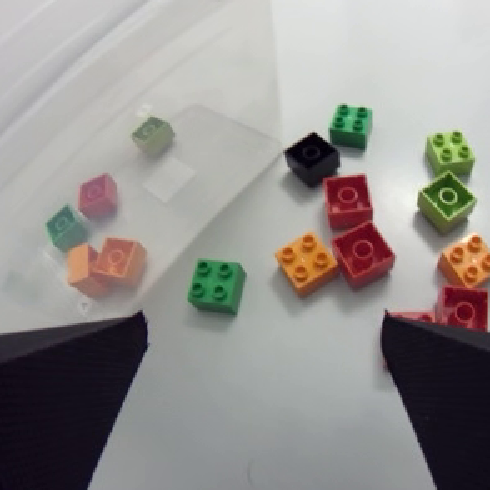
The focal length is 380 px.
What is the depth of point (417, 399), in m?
0.082
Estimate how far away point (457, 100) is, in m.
0.314
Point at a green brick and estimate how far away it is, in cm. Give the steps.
Pixel: (215, 282)
Edge pixels: (190, 280), (242, 291)
Span in the image = √((242 − 190)² + (291 − 280)²) = 53 px
Physical span ≈ 3.7 cm
Depth = focal length × physical span ÷ span in the image = 380 × 3.7 ÷ 53 = 26.5 cm
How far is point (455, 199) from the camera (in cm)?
24.0
